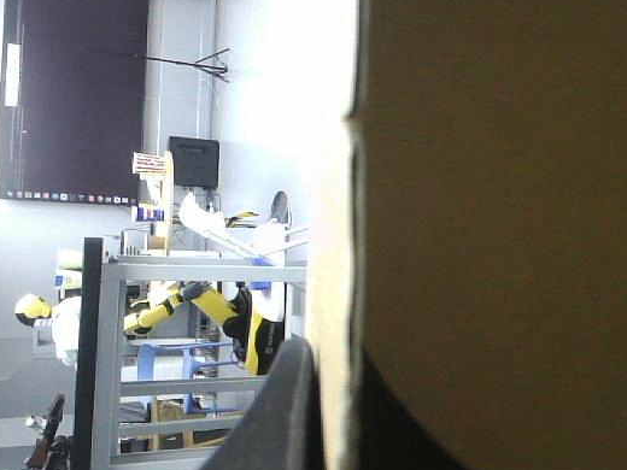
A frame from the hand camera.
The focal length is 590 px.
Prompt: What is the distance between the camera and the spot at pixel 193,324 in m? A rough figure will do.
Response: Approximately 5.3 meters.

Prompt: Let me know the depth of the spot at pixel 25,21. Give it in m. A rough figure will do.
Response: Approximately 5.0 meters.

Prompt: distance the spot at pixel 141,175 and the spot at pixel 277,139
Give it in m. A rough figure will do.
Response: Approximately 1.3 meters.

Prompt: Where along the depth axis is the spot at pixel 268,70, counting from the camera in m? A rough figure will do.
Response: Approximately 4.9 meters.

Prompt: How far away does the spot at pixel 134,117 sit from the point where this was shot in m? A rough figure will do.
Response: Approximately 5.4 meters.

Prompt: How far away from the viewer does the spot at pixel 0,465 sit in m? A rough figure will do.
Response: Approximately 4.8 meters.

Prompt: How far does the spot at pixel 277,139 lie from the point of view of this shot in m? A rough figure will do.
Response: Approximately 4.7 meters.

